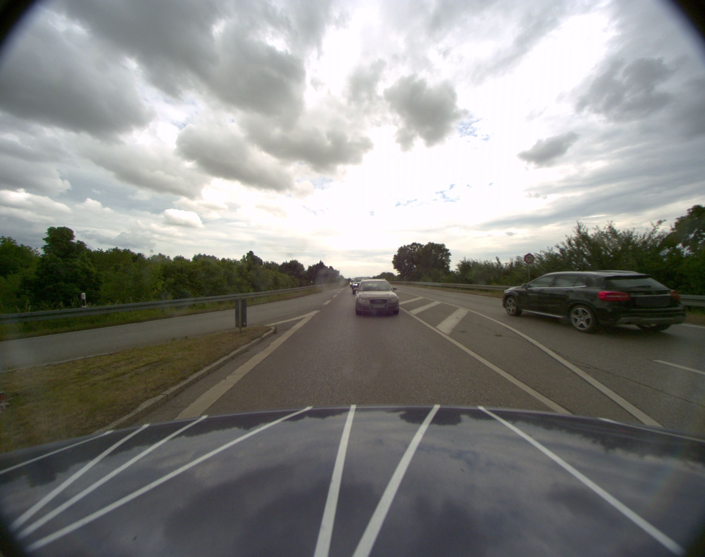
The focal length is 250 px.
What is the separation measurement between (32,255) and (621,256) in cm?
6088

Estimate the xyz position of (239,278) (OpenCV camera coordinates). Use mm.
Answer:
(-14022, -394, 30445)

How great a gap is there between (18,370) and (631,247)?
19.6m

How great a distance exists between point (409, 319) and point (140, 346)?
8.20 m

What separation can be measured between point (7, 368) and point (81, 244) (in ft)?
60.9

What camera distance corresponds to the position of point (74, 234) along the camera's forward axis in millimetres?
17974

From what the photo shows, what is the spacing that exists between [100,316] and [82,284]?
12.1 meters

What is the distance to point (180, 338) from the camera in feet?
24.4

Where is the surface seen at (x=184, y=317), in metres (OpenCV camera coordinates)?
(-8.05, 1.74, 11.77)

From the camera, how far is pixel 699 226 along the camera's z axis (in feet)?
72.1

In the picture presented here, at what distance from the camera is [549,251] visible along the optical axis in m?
14.2

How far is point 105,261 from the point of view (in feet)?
166

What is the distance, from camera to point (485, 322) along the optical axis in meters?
8.25

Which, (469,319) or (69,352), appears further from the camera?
(469,319)

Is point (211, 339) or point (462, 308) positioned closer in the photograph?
point (211, 339)

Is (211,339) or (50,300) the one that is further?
(50,300)

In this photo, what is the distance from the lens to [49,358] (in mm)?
5838

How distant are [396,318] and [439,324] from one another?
1.87 meters

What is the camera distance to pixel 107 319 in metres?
10.0

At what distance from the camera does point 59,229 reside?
16952mm

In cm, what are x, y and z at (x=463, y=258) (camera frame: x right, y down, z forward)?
(1176, -246, 2658)

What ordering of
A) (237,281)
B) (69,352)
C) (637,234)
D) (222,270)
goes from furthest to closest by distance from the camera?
(237,281), (222,270), (637,234), (69,352)

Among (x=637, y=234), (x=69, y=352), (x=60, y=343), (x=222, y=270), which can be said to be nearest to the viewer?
(x=69, y=352)
